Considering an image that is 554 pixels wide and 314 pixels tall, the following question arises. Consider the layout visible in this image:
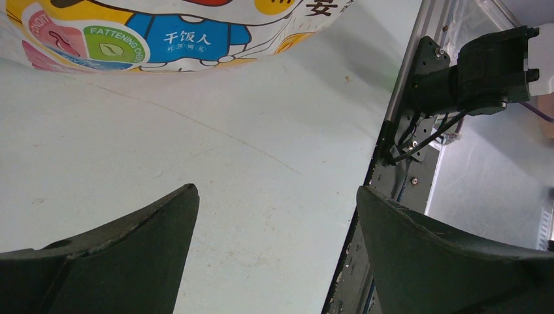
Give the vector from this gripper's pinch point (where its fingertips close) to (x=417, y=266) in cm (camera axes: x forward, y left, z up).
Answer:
(-6.5, -4.4, -1.5)

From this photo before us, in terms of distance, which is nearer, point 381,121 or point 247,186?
point 247,186

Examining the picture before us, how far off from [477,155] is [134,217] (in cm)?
58.5

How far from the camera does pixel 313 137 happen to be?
0.36 m

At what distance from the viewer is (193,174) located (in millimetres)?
293

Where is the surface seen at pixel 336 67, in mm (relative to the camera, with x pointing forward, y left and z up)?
(383, -78, 124)

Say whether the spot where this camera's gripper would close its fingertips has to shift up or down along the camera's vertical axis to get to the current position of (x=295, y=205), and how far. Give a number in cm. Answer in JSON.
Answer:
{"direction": "down", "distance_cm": 4.1}

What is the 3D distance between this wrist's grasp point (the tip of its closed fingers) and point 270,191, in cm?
18.2

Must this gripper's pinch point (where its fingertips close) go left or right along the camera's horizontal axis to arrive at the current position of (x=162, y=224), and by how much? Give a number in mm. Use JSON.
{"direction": "left", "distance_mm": 41}

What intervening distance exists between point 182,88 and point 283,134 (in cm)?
12.5

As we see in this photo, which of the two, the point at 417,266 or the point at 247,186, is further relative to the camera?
the point at 247,186

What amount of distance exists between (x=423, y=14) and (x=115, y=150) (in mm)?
503

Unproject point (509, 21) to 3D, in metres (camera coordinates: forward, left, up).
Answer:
(0.579, -0.480, 0.283)

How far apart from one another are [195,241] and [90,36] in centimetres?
20.9

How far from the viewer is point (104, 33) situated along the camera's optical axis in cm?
14.3

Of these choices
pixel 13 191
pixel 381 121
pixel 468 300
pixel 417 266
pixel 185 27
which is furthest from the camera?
pixel 381 121

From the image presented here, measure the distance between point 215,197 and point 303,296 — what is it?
16.5cm

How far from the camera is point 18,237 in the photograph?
229 mm

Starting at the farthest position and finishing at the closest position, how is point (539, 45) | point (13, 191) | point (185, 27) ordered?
point (539, 45), point (13, 191), point (185, 27)

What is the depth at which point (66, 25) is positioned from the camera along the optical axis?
0.441 feet

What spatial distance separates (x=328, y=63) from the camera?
377 millimetres

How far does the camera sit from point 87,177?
0.25 metres

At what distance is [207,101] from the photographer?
304mm

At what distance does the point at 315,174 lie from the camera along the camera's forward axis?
0.36 metres

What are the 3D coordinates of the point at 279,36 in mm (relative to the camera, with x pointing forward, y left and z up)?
(197, -1, 85)

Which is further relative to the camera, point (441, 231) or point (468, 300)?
point (441, 231)

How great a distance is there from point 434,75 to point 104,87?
412 millimetres
